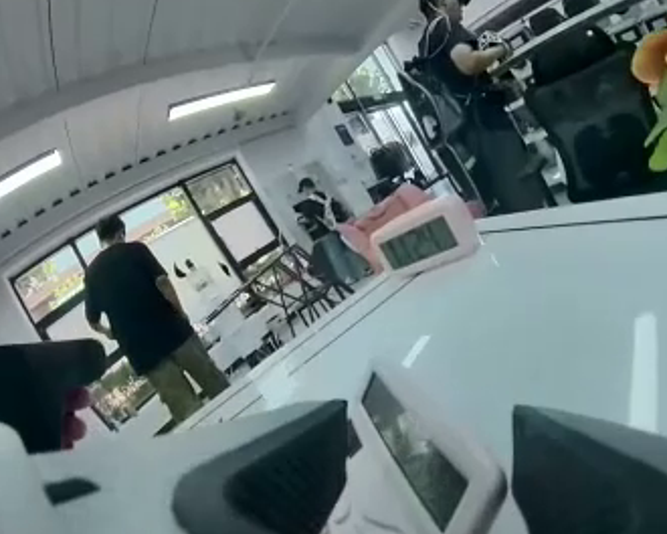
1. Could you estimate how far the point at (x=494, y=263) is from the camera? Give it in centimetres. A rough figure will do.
Roughly 28 centimetres
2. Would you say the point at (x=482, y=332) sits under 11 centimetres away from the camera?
No
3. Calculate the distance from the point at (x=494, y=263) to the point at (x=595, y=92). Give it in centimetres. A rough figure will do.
Roughly 115 centimetres
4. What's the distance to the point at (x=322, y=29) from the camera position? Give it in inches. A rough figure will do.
Roughly 119 inches
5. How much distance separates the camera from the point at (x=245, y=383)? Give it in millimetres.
Roughly 459 millimetres
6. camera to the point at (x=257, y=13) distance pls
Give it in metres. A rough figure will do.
Roughly 2.35 metres
